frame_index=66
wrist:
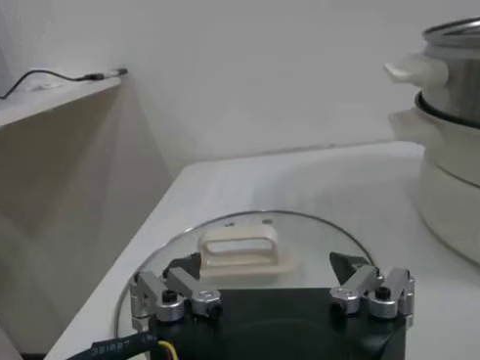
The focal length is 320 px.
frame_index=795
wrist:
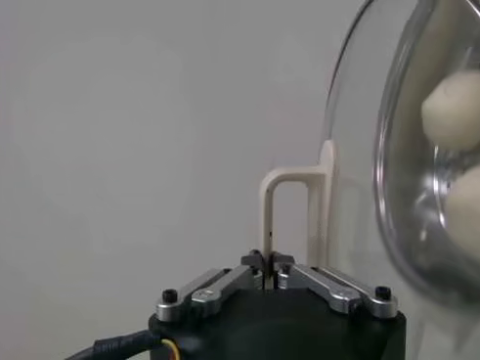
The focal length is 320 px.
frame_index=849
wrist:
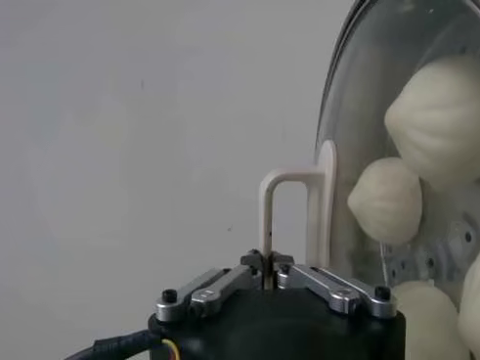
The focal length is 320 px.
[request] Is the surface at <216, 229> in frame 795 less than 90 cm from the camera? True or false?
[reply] True
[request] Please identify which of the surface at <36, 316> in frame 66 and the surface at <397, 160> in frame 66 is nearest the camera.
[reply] The surface at <397, 160> in frame 66
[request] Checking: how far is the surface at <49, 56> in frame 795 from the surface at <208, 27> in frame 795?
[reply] Approximately 25.4 cm
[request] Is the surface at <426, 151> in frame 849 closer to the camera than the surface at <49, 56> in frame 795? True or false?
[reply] True
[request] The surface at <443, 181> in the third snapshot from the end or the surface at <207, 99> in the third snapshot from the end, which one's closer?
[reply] The surface at <443, 181> in the third snapshot from the end
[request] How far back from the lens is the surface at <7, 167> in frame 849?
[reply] Approximately 49.4 cm
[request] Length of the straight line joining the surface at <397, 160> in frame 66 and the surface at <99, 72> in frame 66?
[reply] Approximately 63.6 cm
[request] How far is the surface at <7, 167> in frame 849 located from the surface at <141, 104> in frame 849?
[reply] Approximately 22.6 cm
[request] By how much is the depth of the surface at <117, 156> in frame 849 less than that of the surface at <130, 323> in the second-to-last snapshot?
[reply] 9.1 cm
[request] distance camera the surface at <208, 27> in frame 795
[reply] Approximately 51.3 cm
